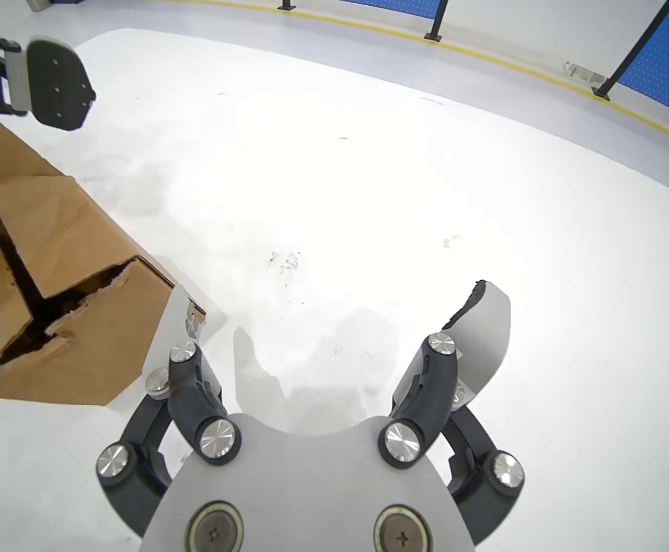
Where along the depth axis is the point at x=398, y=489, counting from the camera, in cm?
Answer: 5.4 cm or so.
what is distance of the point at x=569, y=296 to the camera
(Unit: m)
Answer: Roughly 0.188 m.
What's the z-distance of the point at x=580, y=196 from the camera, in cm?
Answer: It's roughly 23.6 cm from the lens.
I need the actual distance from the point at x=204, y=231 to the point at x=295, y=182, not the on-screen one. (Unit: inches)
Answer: roughly 3.8 in
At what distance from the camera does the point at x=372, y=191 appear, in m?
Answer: 0.237 m, roughly.
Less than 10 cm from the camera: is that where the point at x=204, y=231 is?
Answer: No.
